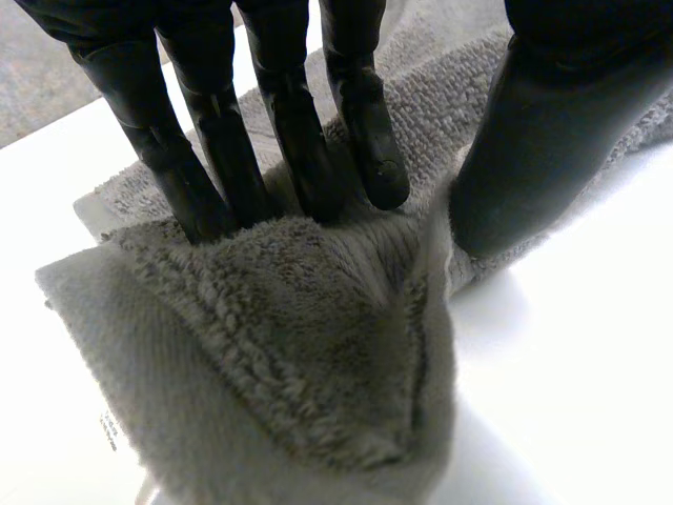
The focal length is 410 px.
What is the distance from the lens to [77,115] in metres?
0.505

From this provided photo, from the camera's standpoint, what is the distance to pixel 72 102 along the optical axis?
532mm

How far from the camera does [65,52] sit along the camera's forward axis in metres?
0.509

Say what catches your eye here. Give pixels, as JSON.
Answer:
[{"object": "tag", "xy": [110, 427]}, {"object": "towel", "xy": [285, 359]}]
